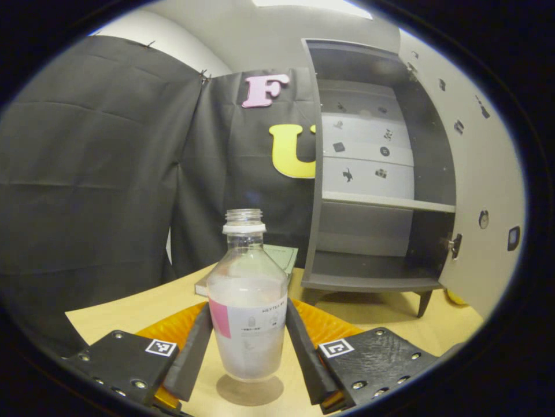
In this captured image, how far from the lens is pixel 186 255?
96.0 centimetres

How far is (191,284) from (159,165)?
698 mm

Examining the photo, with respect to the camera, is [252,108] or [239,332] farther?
[252,108]

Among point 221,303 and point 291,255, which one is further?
point 291,255

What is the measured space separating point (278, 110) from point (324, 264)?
0.912m

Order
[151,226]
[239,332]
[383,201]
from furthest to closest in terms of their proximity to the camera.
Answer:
[151,226], [383,201], [239,332]

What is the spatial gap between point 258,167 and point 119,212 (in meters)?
0.712

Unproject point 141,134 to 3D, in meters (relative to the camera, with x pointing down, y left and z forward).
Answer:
(-0.440, 0.667, 0.673)

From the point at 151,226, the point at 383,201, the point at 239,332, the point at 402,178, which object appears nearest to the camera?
the point at 239,332

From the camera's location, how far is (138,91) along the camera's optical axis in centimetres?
58.3

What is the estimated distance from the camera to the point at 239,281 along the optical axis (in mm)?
104

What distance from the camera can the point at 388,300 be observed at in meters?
0.493

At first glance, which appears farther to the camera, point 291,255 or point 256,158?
point 256,158

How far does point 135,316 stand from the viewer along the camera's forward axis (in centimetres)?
27.0

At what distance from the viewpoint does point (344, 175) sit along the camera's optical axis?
2.111 ft

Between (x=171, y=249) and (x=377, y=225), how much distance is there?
106.2 centimetres

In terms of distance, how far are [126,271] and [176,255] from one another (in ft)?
1.163

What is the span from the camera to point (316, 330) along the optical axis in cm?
8.8

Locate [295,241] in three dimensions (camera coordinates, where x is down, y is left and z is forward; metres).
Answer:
(0.167, -0.083, 0.823)

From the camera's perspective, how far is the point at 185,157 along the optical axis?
36.78 inches

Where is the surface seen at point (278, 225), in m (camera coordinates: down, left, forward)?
(0.088, -0.005, 0.842)

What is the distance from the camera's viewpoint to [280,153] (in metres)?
0.855

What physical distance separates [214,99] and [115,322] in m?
1.379
